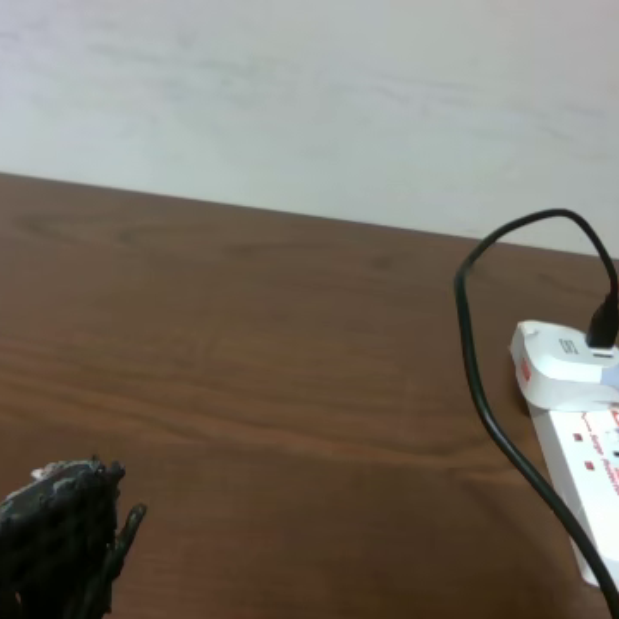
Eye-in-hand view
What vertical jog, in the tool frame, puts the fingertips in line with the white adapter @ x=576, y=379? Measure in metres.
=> Down: 0.107 metres.
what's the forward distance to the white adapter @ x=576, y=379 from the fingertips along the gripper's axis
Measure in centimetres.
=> 21.5 centimetres.
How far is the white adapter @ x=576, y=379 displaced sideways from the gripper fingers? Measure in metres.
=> Right: 0.116 metres.
